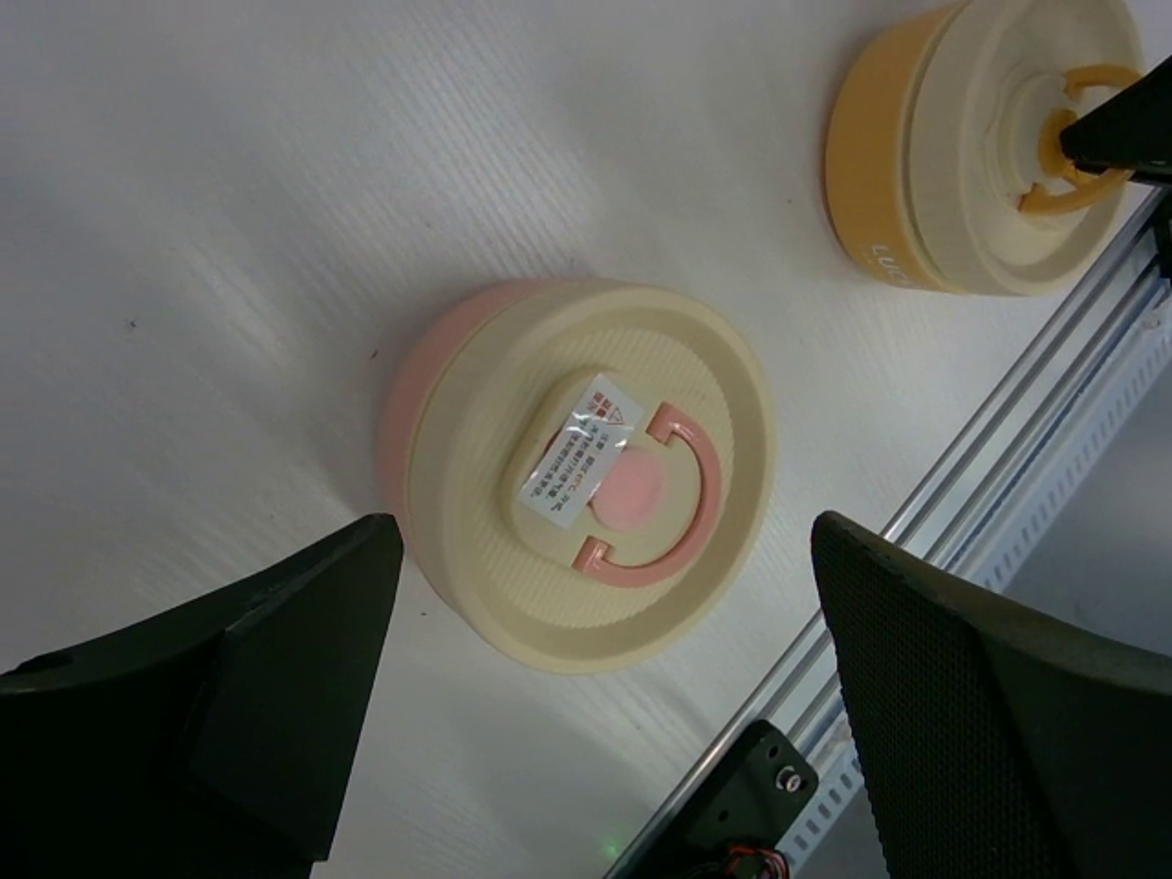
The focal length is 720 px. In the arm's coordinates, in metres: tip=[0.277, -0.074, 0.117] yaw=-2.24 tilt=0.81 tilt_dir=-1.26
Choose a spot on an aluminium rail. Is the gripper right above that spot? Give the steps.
Aluminium rail: pixel (1024, 420)
Going straight down, the gripper lands at: (516, 482)
Offset right in the image: about 0.368 m
Offset up in the image: about -0.034 m, after correcting for the viewing angle (in raw pixels, the point is above the landing spot)
Image right, in the arm's axes = (cos(yaw), sin(yaw)) = (cos(-2.24), sin(-2.24)) = (-0.620, -0.784)
Image up, in the arm's axes = (-sin(yaw), cos(yaw)) = (0.784, -0.620)
Move = offset right * image right + offset up * image up = 0.368 * (-0.620, -0.784) + (-0.034) * (0.784, -0.620) = (-0.255, -0.267) m
New position = tip + move = (0.277, -0.074) + (-0.255, -0.267) = (0.022, -0.341) m
Distance to move = sqrt((-0.255)^2 + (-0.267)^2) = 0.369 m
Lined up (within 0.02 m)? 0.369 >= 0.02, so no
